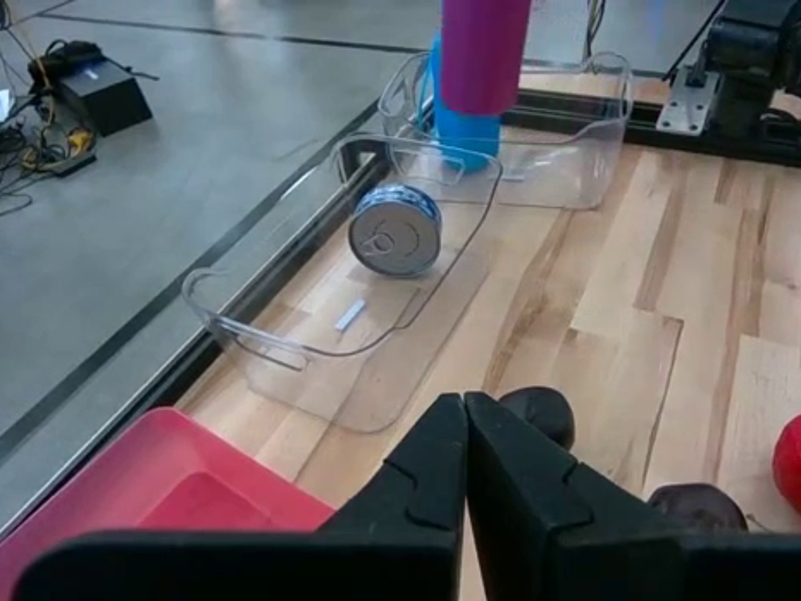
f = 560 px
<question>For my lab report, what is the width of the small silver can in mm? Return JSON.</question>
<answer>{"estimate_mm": 86}</answer>
